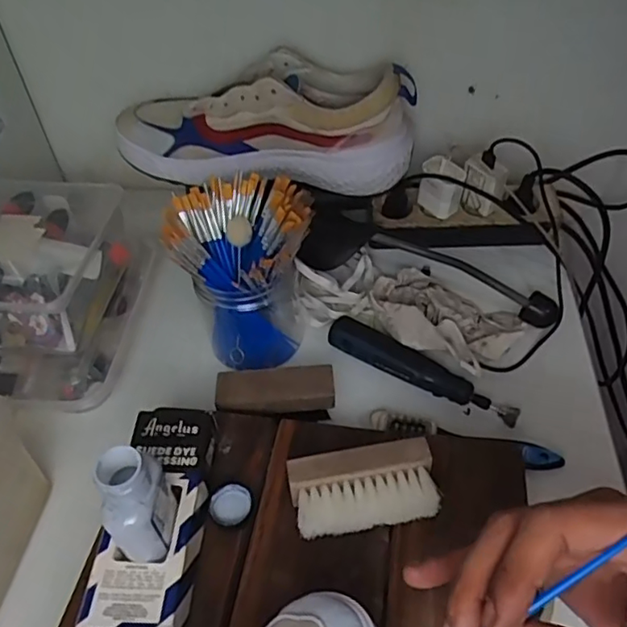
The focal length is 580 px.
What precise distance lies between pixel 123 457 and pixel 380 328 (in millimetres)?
295

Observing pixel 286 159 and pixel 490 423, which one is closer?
pixel 490 423

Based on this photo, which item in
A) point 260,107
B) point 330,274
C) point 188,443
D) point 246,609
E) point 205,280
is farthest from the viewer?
point 330,274

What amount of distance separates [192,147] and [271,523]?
0.36 meters

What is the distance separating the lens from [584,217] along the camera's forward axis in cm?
69.7

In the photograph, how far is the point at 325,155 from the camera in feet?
1.82

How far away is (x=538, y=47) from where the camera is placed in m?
0.51

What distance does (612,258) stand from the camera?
81.6 centimetres

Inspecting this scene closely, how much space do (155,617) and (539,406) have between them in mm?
340

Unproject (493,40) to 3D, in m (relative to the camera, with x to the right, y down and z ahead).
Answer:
(0.161, -0.243, 0.517)

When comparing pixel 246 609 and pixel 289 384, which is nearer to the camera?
pixel 246 609

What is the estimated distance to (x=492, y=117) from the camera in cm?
66.6

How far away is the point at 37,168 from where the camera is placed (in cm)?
71.5

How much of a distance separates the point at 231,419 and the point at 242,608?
13.5 cm

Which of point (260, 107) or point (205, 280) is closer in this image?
point (205, 280)

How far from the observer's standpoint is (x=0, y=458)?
42.3 cm

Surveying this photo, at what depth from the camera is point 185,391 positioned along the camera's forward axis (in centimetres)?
54.0

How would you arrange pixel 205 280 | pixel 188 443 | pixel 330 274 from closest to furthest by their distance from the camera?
pixel 188 443 < pixel 205 280 < pixel 330 274

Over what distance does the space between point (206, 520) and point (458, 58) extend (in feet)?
1.60

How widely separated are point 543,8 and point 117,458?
1.415 ft

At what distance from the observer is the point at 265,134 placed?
21.42 inches

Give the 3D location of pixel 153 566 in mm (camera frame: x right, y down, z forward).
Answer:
(-93, 148, 338)

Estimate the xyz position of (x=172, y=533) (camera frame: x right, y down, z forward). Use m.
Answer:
(-0.085, 0.133, 0.350)
